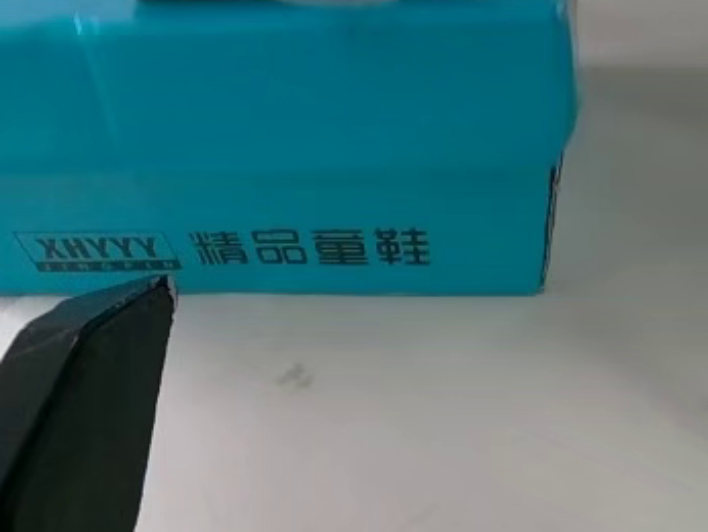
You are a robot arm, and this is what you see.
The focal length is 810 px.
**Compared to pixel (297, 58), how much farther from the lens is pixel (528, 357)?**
4.5 cm

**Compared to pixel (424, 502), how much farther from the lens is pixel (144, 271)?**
4.5 cm

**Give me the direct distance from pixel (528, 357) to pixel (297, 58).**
10.6 cm

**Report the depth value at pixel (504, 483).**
20.7 cm

